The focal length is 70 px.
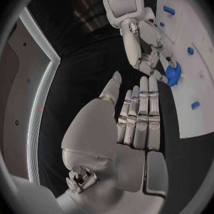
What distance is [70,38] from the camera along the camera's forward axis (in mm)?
941

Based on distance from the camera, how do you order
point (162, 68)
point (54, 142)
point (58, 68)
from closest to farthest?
point (162, 68)
point (54, 142)
point (58, 68)

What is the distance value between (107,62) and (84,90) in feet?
1.374

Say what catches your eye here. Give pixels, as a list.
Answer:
- gear [172,73]

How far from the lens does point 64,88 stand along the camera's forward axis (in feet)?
2.909

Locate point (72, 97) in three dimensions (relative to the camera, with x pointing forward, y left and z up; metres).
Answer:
(0.799, 0.452, 0.098)

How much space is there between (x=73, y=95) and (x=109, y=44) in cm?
85.7

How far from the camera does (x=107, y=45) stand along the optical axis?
0.923 m

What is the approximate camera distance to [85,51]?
1.044m

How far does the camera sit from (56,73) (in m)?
1.090

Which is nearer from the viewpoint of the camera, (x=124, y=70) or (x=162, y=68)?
(x=162, y=68)

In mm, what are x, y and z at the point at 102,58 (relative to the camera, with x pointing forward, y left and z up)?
(861, 72, 565)

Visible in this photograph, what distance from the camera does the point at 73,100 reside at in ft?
2.557

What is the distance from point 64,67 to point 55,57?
1.070 ft

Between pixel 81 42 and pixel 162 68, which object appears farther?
pixel 81 42

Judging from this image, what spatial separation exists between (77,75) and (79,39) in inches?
28.50

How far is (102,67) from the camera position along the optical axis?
0.807 metres

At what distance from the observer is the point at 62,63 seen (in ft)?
3.794
